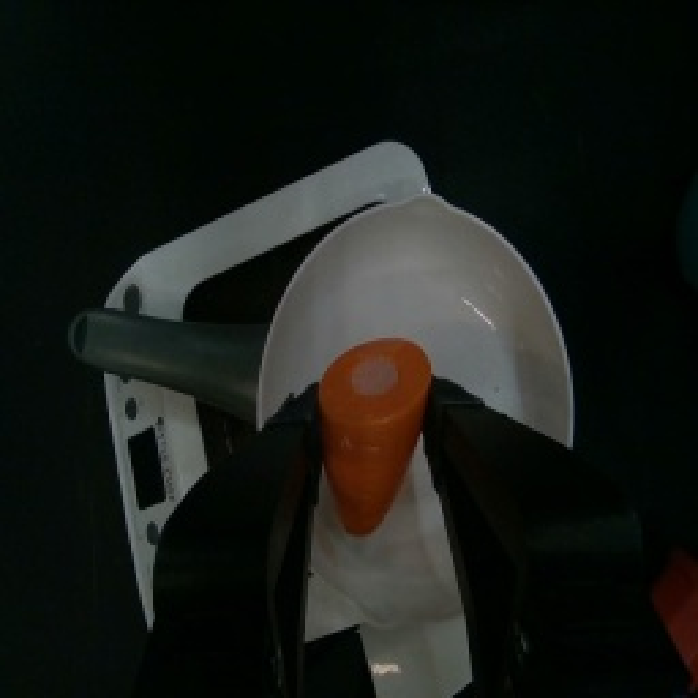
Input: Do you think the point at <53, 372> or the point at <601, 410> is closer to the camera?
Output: The point at <601, 410>.
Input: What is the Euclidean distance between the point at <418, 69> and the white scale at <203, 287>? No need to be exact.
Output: 15 cm.
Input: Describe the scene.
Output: A black gripper holds an orange, carrot-like piece over a white bowl with a grey handle. The bowl sits by a white kitchen scale with round buttons and a small display. The surroundings are very dark, with a bit of something red at the lower right edge.
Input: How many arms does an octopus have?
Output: An octopus has eight arms.
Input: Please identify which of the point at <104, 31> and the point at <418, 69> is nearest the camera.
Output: The point at <418, 69>.
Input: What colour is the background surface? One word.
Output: Black
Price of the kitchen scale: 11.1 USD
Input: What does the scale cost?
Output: 11.1 USD
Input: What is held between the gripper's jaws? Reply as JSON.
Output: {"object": "piece of carrot"}
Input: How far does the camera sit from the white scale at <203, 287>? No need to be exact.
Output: 24 cm.
